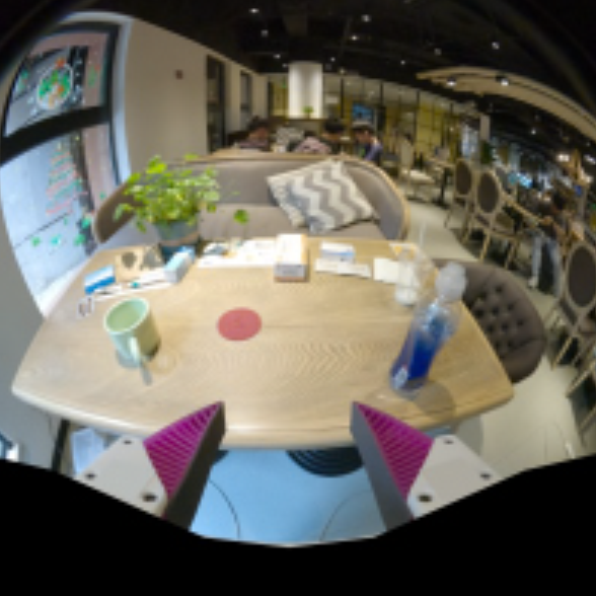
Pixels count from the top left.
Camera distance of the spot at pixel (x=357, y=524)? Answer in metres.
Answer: 0.658 m from the camera.
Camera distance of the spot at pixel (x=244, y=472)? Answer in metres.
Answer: 0.825 m from the camera.
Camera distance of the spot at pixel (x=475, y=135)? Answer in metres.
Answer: 4.157 m from the camera.
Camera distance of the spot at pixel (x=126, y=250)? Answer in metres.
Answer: 0.769 m from the camera.
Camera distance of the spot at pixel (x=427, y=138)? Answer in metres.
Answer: 4.934 m from the camera.
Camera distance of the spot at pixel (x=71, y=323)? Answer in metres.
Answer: 0.487 m from the camera.
